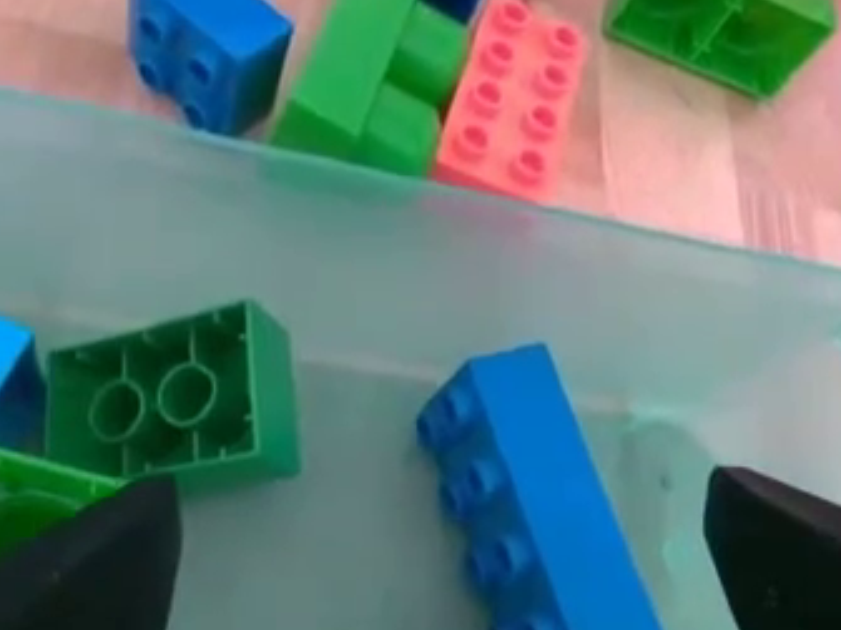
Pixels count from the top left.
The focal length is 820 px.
(1) Printing this photo line by line beginning at the top, would the long brick at column 541, row 510 start printing earlier than the square brick at column 169, row 392?
A) yes B) no
Solution: B
(2) If the camera panned left, would the tray at column 809, row 325's distance from the centre of the view grow?
A) no B) yes
Solution: B
(3) If a wiper moved leftward across the whole photo, which would it pass later, the long brick at column 541, row 510 or the square brick at column 169, row 392?
A) the long brick B) the square brick
Solution: B
